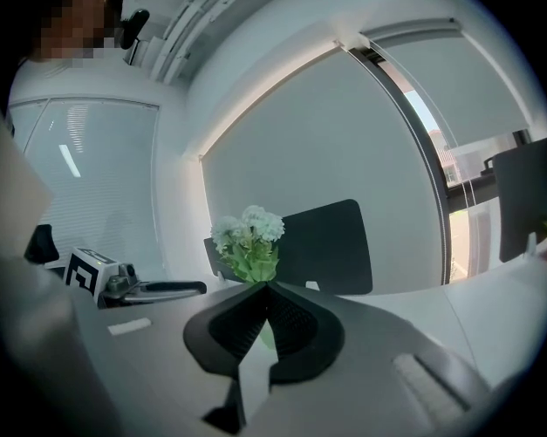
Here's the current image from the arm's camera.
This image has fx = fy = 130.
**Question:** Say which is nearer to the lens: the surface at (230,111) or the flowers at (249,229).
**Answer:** The flowers at (249,229).

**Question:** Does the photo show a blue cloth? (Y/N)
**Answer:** N.

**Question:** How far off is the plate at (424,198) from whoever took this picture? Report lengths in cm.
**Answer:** No plate in this image.

